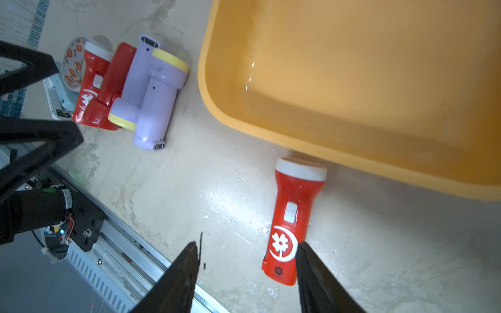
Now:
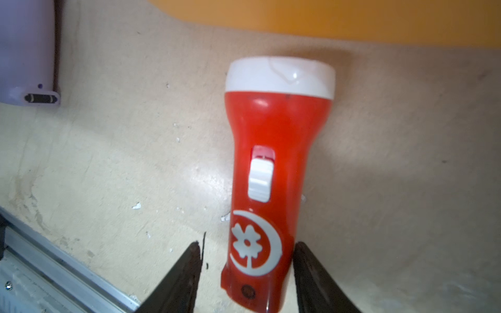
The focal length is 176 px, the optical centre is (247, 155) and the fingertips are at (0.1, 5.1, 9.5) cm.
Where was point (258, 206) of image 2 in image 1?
[288, 224]
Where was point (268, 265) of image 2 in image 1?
[290, 255]
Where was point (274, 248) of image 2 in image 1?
[294, 247]
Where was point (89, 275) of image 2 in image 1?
[162, 259]
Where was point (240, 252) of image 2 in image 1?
[276, 248]
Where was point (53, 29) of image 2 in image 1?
[172, 110]
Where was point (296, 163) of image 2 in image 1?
[308, 207]
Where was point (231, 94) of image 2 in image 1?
[278, 172]
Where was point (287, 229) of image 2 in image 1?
[301, 237]
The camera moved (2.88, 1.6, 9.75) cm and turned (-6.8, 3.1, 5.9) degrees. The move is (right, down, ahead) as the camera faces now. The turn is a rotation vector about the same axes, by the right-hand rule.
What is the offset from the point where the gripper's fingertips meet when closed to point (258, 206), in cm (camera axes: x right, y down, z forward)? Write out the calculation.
Match in image 1: (288, 224)
Lens distortion: small
Without the rotation = (288, 224) rotated by (6.8, -3.1, -5.9) degrees = (282, 196)
Parallax in x = 282 - 258 = 24 px
Pixels from centre = 282 - 247 = 35 px
Depth = (focal length * move right - pixels from centre * move ahead) / parallax = (176 * 2.88 - 35 * 9.75) / 24 = (506.88 - 341.25) / 24 = 165.63 / 24 = 6.9 cm
Right of the camera = (x - centre x) * depth / focal length = (258 - 247) * 6.9 / 176 = 0.4 cm
Down from the camera = (y - centre y) * depth / focal length = (206 - 155) * 6.9 / 176 = 2.0 cm
From the fingertips = (right, down, depth) - fingertips = (0.4, 2.0, 6.9) - (0.1, 5.1, 9.5) = (0.3, -3.1, -2.6) cm
Is that point where the fingertips would close? no
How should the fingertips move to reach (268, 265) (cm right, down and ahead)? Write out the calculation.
Match in image 1: (290, 255)
Lens distortion: small, but non-square pixels can throw off triangulation
Estimated depth ~ 8.3 cm
Right of the camera ~ 1.0 cm
Down from the camera ~ 4.8 cm
From the fingertips = (right, down, depth) - fingertips = (1.0, 4.8, 8.3) - (0.1, 5.1, 9.5) = (0.9, -0.3, -1.2) cm
Is that point where the fingertips would close? yes
